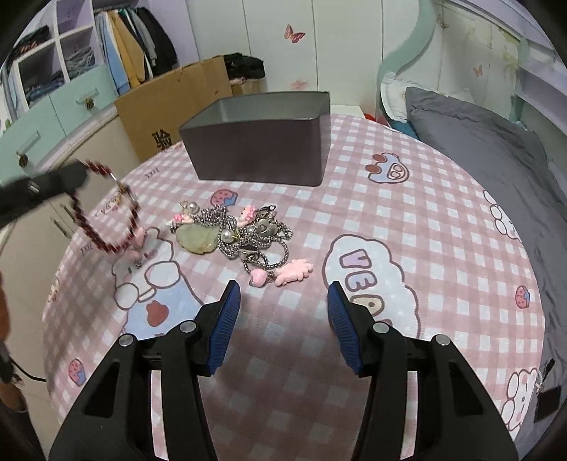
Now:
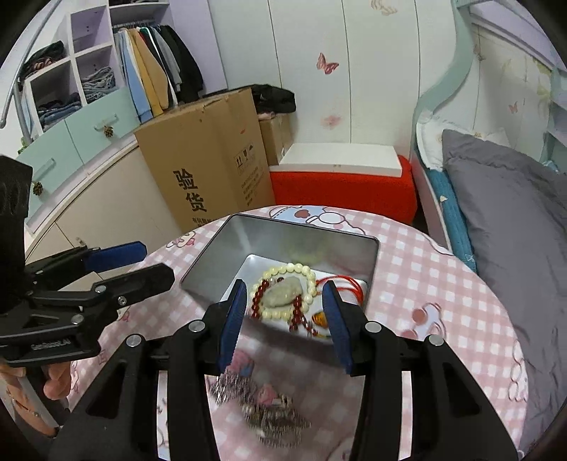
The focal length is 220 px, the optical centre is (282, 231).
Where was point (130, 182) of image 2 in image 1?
[111, 149]
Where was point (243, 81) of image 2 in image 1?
[215, 52]
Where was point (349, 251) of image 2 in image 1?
[310, 109]
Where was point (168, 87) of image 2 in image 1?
[144, 62]
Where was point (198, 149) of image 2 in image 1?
[176, 108]
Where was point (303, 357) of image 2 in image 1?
[282, 183]
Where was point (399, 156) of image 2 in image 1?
[365, 114]
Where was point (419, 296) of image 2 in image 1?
[377, 150]
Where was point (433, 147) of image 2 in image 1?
[397, 103]
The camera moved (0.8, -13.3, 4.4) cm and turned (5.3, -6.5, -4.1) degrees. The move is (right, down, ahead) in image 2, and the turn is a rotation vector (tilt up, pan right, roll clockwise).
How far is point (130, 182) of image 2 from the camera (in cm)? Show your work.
Match in image 1: (111, 149)
Lens distortion: too large to triangulate
Depth by eye: about 77.5 cm
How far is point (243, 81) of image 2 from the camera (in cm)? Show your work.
Match in image 1: (215, 52)
Lens distortion: too large to triangulate
Depth by eye: about 107.9 cm
